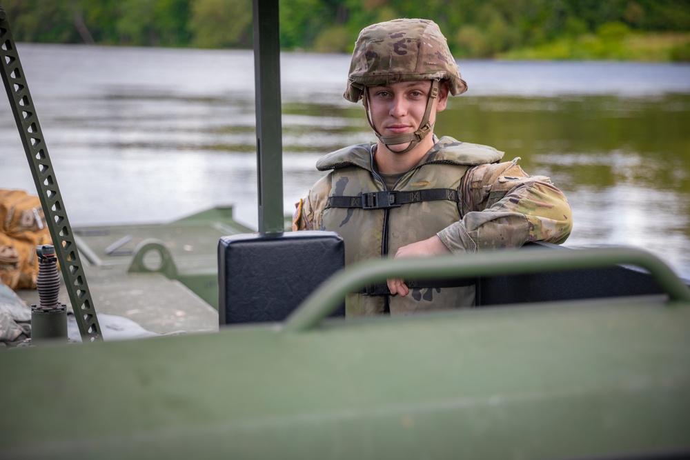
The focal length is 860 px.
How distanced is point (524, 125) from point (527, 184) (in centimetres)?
2035

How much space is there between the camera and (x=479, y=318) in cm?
117

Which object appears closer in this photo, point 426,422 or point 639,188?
point 426,422

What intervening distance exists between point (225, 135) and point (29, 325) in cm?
1708

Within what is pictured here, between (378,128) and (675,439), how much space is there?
1.48 metres

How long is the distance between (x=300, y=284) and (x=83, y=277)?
49.0 inches

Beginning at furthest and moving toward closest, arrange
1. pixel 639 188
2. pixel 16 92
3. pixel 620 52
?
pixel 620 52 > pixel 639 188 > pixel 16 92

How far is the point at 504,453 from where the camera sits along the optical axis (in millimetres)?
1015

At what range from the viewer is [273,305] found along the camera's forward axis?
6.53 ft

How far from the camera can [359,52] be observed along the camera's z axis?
241 centimetres

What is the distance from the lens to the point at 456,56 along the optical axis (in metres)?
43.1

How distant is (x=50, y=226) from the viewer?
290 cm

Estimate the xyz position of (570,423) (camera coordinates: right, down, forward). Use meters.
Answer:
(0.27, 0.23, 1.03)

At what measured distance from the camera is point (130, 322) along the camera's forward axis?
410cm

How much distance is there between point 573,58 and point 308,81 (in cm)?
1468

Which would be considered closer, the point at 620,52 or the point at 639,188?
the point at 639,188

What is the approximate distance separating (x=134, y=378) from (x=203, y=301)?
13.4 ft

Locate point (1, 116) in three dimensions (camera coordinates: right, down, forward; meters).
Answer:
(-8.95, -2.95, 22.33)

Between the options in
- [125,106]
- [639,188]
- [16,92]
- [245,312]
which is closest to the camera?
[245,312]

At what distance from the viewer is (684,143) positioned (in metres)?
19.3

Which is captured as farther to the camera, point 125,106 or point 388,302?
point 125,106

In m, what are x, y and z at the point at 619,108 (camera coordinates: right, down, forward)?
(9.24, -4.09, 28.84)

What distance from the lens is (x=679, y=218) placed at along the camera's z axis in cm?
1123
